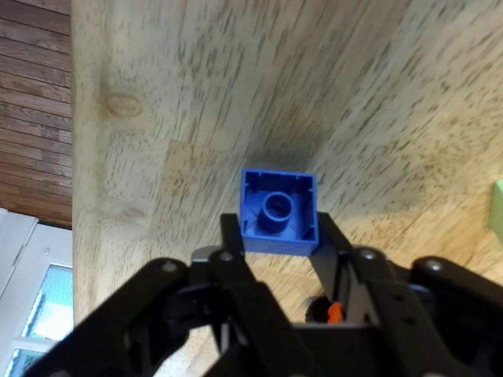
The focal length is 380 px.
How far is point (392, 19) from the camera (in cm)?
12.7
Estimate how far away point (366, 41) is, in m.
0.133
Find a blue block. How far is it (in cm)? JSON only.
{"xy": [279, 211], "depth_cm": 16.1}
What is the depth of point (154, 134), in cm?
16.8
